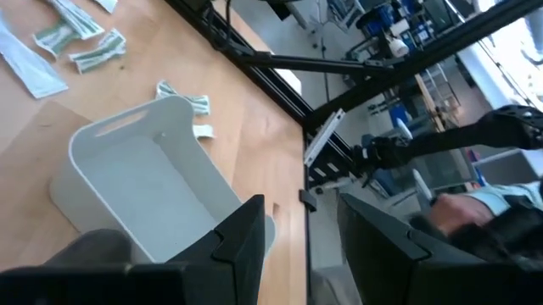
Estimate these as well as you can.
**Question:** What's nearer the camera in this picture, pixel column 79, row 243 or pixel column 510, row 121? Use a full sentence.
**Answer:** Between pixel column 79, row 243 and pixel column 510, row 121, the one that comes first in depth is pixel column 79, row 243.

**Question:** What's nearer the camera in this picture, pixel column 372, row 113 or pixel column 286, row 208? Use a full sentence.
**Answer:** Between pixel column 372, row 113 and pixel column 286, row 208, the one that comes first in depth is pixel column 286, row 208.

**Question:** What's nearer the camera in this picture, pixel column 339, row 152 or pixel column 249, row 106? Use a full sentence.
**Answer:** Between pixel column 339, row 152 and pixel column 249, row 106, the one that comes first in depth is pixel column 249, row 106.

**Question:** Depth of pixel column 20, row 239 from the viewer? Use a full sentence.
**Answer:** From the viewpoint of this photo, pixel column 20, row 239 is 0.21 m away.

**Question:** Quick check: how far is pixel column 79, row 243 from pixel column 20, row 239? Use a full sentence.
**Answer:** The straight-line distance between pixel column 79, row 243 and pixel column 20, row 239 is 0.09 m.

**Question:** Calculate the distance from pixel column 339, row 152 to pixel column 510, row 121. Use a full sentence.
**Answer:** The direct distance between pixel column 339, row 152 and pixel column 510, row 121 works out to 0.36 m.

